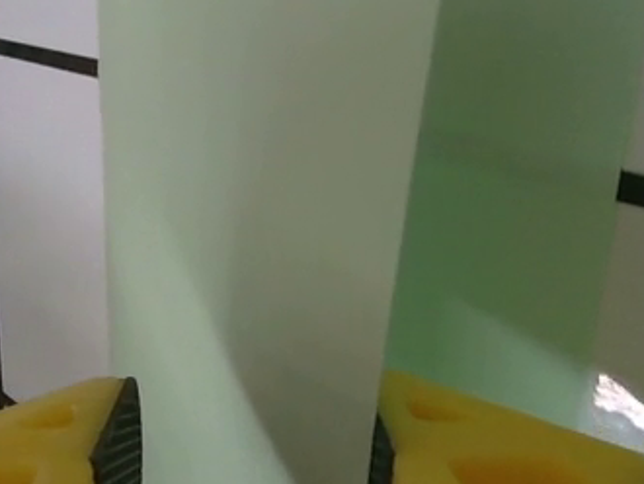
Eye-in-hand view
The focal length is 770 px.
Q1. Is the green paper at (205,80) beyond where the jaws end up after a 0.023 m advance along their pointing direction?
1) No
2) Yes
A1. 2

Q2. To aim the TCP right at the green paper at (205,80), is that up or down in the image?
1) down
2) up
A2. 2

